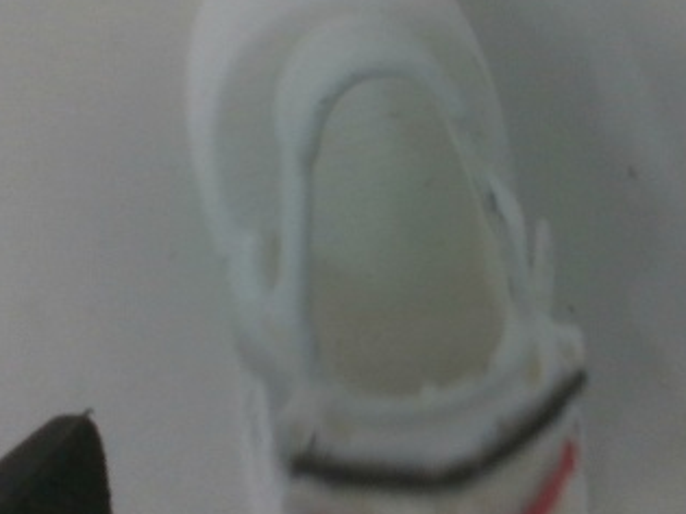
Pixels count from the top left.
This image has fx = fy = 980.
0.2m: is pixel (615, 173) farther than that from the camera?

No.

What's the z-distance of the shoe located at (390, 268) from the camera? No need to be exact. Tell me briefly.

Around 0.16m.

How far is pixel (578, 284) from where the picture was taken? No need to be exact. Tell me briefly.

The camera is 0.18m from pixel (578, 284).

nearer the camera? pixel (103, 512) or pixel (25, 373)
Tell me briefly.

I'd say pixel (103, 512).

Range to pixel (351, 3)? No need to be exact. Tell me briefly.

It's about 0.15m away.

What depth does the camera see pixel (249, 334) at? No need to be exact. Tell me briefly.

Pixel (249, 334) sits about 0.17m away.

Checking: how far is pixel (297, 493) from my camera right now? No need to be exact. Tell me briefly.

Close to 0.15m.

